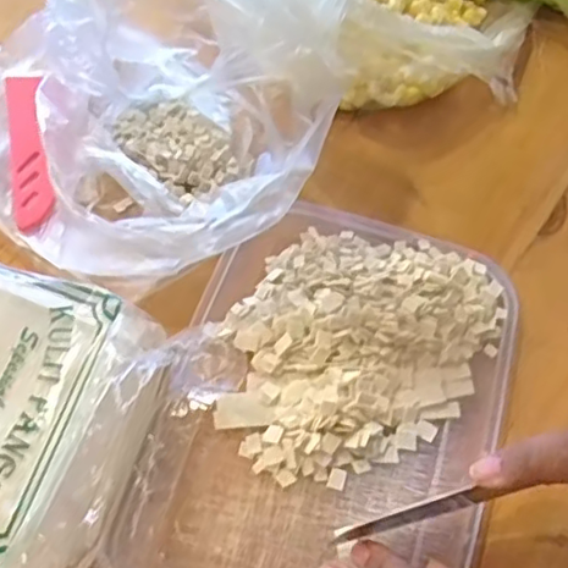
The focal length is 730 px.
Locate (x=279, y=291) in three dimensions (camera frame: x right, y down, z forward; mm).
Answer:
(-2, 3, 330)

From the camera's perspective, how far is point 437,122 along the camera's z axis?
1.275 feet

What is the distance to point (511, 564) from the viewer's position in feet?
0.952

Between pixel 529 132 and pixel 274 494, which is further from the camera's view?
pixel 529 132

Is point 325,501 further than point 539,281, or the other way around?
point 539,281

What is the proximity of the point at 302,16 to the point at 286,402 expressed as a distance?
0.565 feet

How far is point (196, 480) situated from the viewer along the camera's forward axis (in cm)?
29.6

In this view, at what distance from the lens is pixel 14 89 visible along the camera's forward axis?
0.371 meters

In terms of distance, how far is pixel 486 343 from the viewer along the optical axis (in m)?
0.324

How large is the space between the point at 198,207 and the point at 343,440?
0.114 meters

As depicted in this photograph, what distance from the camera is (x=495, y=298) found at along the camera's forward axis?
0.331 metres

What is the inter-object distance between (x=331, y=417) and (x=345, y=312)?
4.6 cm

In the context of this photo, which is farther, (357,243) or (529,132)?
(529,132)

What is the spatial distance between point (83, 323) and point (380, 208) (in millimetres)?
154

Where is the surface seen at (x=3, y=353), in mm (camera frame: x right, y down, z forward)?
(-106, 26, 278)

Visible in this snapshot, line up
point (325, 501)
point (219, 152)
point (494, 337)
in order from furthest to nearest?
point (219, 152) → point (494, 337) → point (325, 501)

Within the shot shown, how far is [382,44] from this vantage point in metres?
0.361

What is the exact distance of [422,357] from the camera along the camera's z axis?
0.318m

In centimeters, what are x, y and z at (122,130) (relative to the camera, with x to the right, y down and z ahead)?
(-8.2, -7.8, 37.2)

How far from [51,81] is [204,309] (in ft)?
0.412

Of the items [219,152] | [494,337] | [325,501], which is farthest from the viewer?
[219,152]

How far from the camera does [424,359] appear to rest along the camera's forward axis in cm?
31.7

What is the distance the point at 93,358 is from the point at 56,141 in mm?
96
